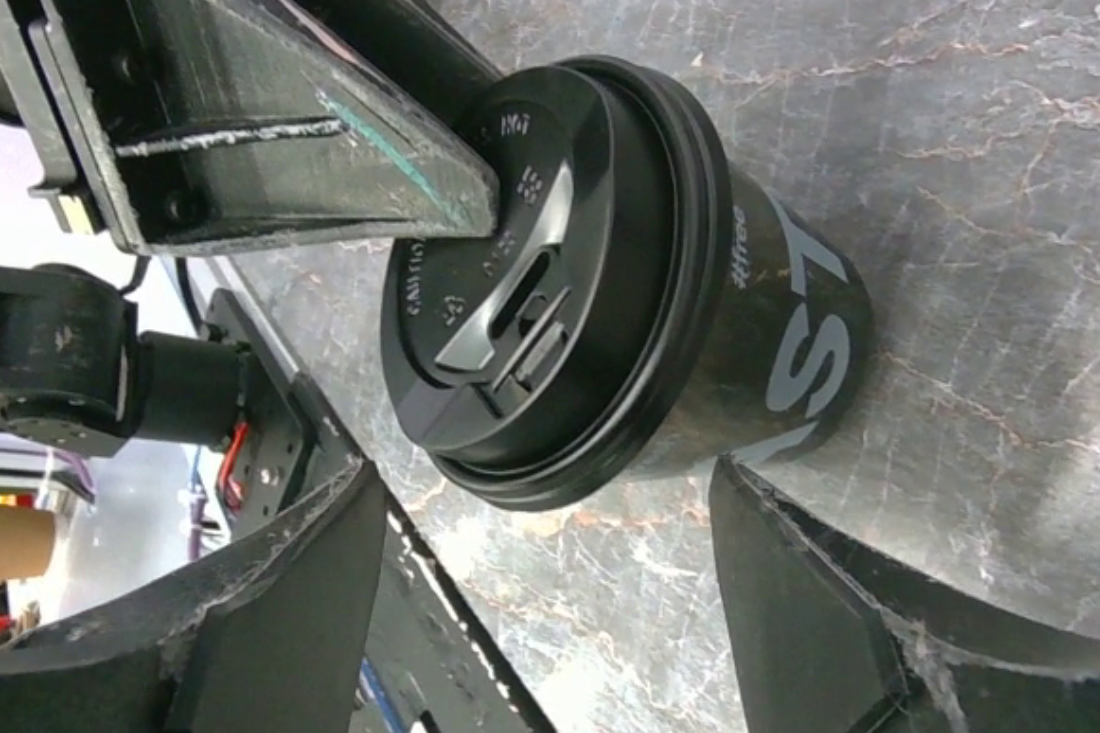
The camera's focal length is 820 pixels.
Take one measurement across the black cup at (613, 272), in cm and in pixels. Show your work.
Real size ≈ 9.4 cm
Edges: (383, 322), (809, 230)
Apparent size = √((809 − 383)² + (322 − 230)²) = 436 px
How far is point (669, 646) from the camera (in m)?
0.242
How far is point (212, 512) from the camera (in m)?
0.527
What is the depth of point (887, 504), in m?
0.199
